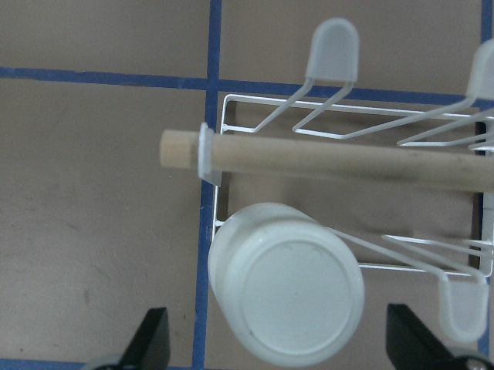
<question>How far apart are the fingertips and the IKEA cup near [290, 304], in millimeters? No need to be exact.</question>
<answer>26</answer>
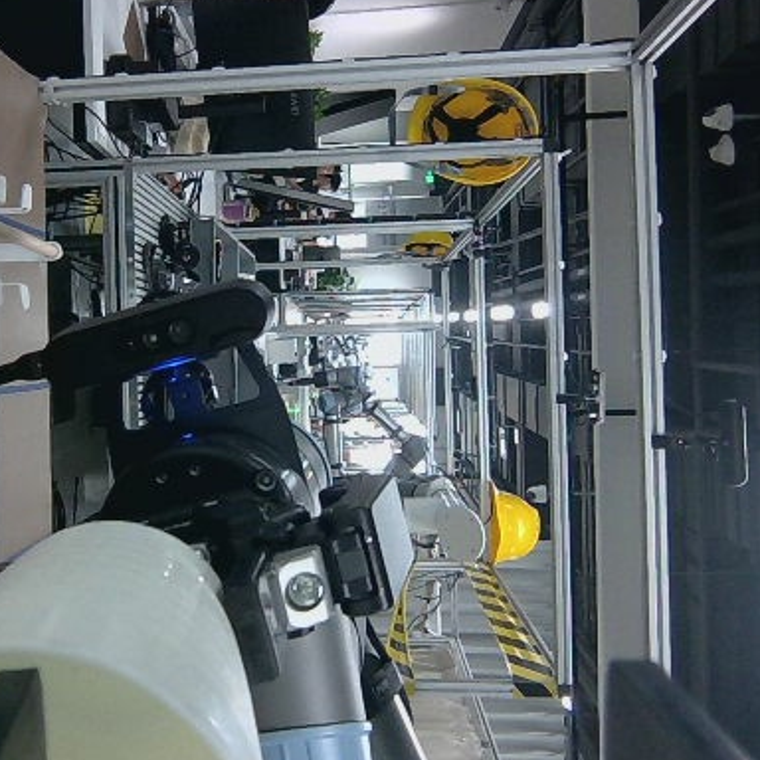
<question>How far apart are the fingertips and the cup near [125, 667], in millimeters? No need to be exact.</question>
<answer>41</answer>
